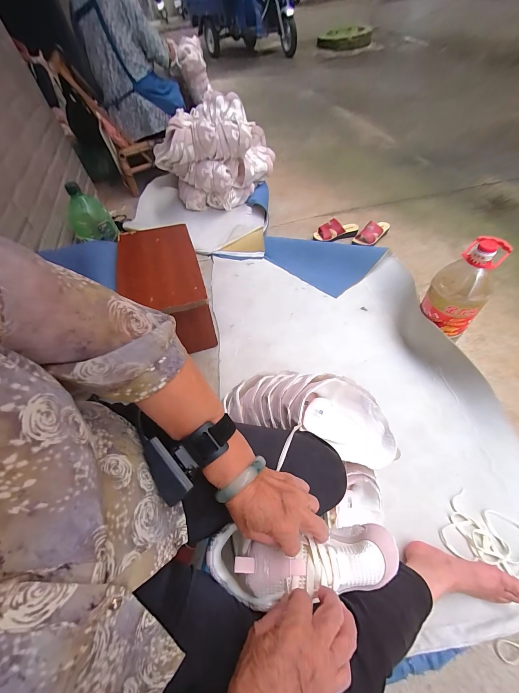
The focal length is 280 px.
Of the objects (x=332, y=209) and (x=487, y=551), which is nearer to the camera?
(x=487, y=551)

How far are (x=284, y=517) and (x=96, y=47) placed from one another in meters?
2.064

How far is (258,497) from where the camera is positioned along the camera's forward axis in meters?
0.275

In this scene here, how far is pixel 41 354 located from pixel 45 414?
5.5 cm

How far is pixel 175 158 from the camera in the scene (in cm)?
139.1

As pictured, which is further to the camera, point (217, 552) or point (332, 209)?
point (332, 209)

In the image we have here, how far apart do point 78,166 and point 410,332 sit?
1.810m

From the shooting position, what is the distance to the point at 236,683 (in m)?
0.196

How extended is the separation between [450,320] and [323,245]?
643 mm

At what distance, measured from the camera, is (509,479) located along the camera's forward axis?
62.5cm

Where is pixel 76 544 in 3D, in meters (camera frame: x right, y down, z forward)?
(-0.114, 0.126, 0.164)

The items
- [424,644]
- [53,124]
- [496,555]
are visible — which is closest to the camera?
[424,644]

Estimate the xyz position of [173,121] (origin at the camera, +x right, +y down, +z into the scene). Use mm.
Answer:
(-379, -992, 1365)

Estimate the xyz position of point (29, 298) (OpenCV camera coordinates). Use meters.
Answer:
(-0.155, -0.030, 0.196)

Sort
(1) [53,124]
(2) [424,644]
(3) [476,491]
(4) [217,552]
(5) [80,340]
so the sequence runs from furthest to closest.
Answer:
(1) [53,124] > (3) [476,491] > (2) [424,644] > (4) [217,552] > (5) [80,340]

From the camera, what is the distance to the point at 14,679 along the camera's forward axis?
127 mm

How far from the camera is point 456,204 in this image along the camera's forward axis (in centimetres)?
146.4

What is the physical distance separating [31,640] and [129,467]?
0.447 feet

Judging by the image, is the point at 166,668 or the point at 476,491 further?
the point at 476,491

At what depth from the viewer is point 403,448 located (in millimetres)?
715

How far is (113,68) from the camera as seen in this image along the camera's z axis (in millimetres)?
1462

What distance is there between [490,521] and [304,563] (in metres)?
0.573

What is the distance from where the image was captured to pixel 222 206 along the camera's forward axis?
1566 mm
